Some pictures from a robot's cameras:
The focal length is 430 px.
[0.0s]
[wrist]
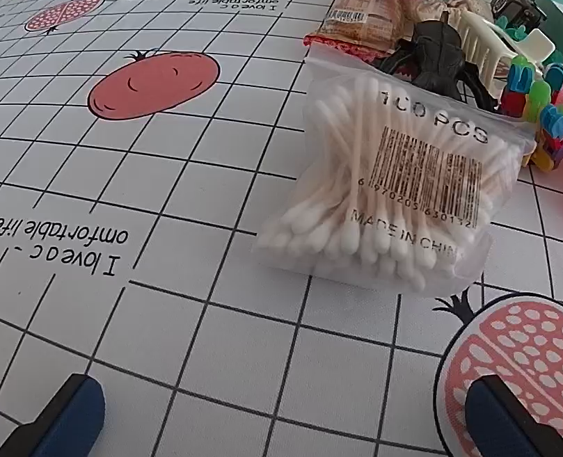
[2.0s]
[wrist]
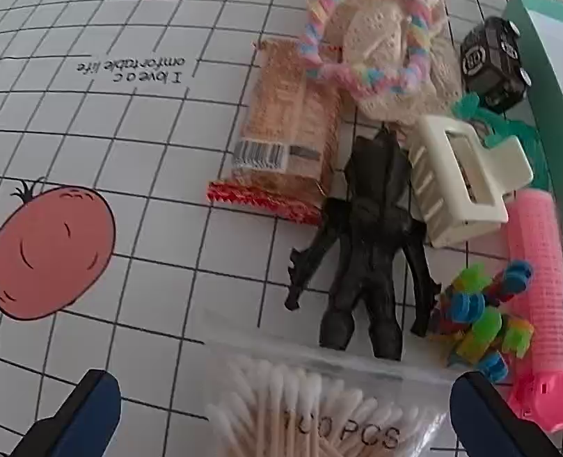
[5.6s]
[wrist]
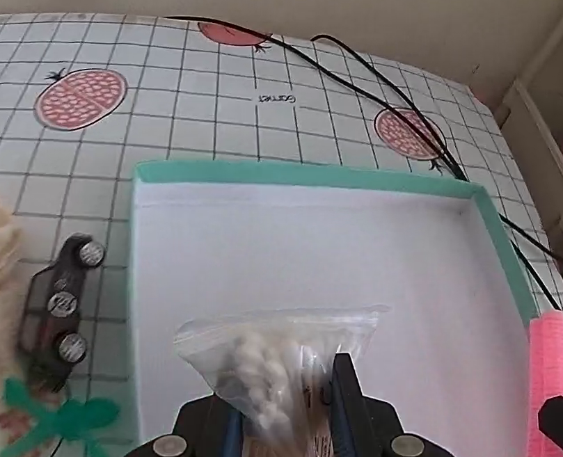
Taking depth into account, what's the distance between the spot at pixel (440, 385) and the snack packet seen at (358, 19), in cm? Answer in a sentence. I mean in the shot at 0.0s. The spot at pixel (440, 385) and the snack packet seen at (358, 19) sit about 17.5 cm from each other.
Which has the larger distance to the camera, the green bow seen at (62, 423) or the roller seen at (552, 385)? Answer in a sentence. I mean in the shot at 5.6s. When the green bow seen at (62, 423) and the roller seen at (552, 385) are compared by camera distance, the farther is the roller.
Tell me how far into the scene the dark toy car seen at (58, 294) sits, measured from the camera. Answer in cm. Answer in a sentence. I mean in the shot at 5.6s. The dark toy car seen at (58, 294) sits 15.9 cm from the camera.
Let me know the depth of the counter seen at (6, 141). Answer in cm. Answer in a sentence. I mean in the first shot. The camera sees the counter seen at (6, 141) at a depth of 18.7 cm.
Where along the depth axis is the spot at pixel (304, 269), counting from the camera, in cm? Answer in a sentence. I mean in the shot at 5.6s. The camera sees the spot at pixel (304, 269) at a depth of 23.1 cm.
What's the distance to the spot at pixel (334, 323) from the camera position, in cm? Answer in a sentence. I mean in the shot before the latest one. From where the picture was taken, the spot at pixel (334, 323) is about 14.8 cm away.
